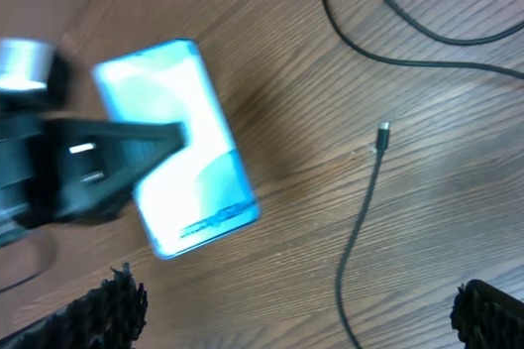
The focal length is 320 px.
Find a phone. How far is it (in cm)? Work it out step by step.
Position in the image: (194, 196)
Edges: (140, 50), (210, 241)
Apparent size = √((210 − 140)² + (241 − 50)²) = 203 px
Actual size ≈ 15.0 cm
Distance = focal length × actual size ÷ apparent size = 320 × 15.0 ÷ 203 = 23.6 cm
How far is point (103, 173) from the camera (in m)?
0.217
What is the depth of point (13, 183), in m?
0.184
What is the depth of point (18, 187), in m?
0.186
